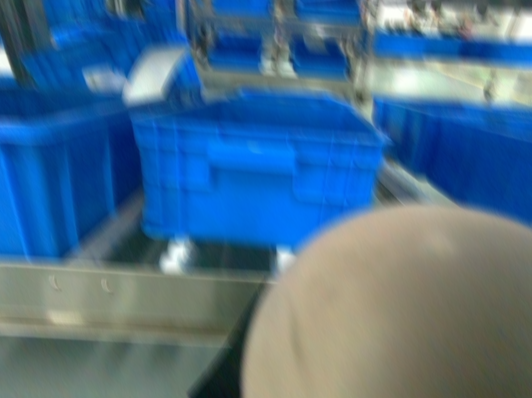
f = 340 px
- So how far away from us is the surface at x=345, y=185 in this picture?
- 41.2 centimeters, roughly.
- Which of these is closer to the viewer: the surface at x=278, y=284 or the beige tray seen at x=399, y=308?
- The beige tray seen at x=399, y=308 sits closer.
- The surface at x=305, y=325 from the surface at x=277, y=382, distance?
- Roughly 1.4 centimeters in a straight line.
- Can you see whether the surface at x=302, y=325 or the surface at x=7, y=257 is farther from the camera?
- The surface at x=7, y=257 is the farther one.
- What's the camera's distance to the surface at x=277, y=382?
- I'd estimate 7.4 centimeters.
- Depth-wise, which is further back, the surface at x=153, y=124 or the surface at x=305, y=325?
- The surface at x=153, y=124, by depth.
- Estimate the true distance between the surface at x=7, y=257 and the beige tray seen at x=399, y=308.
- 45.5 centimeters
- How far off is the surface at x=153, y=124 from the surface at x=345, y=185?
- Straight line: 24.6 centimeters.
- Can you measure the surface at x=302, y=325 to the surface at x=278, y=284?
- It comes to 1.8 centimeters.
